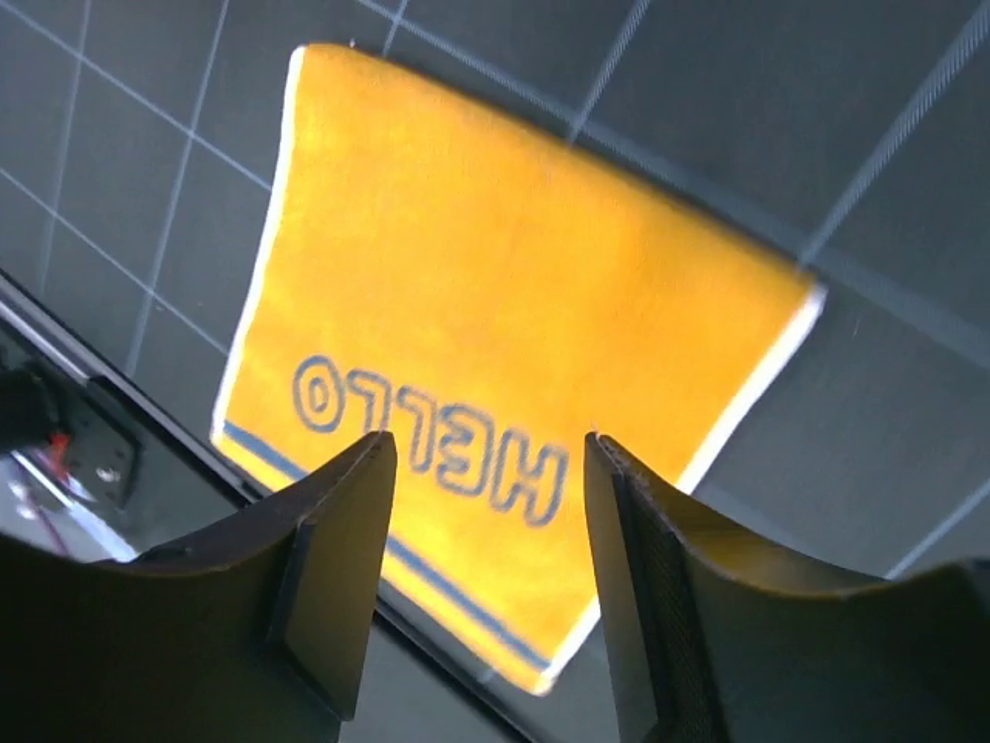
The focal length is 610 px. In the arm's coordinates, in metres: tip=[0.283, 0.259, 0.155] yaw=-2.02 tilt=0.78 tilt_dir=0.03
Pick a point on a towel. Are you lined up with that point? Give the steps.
Towel: pixel (472, 290)
Going straight down, the gripper lands at: (614, 358)
Gap right in the image ≈ -0.069 m
Gap up in the image ≈ 0.028 m
Image right, in the arm's axes = (cos(yaw), sin(yaw)) = (cos(-2.02), sin(-2.02)) = (-0.434, -0.901)
Image up, in the arm's axes = (-sin(yaw), cos(yaw)) = (0.901, -0.434)
Move = gap right · image right + gap up · image up = -0.069 · (-0.434, -0.901) + 0.028 · (0.901, -0.434) = (0.055, 0.050) m
Goal = tip + move = (0.283, 0.259) + (0.055, 0.050) = (0.338, 0.309) m
Length of the move = √(0.055² + 0.050²) = 0.074 m
Lined up (within 0.02 m)? 0.074 ≥ 0.02, so no
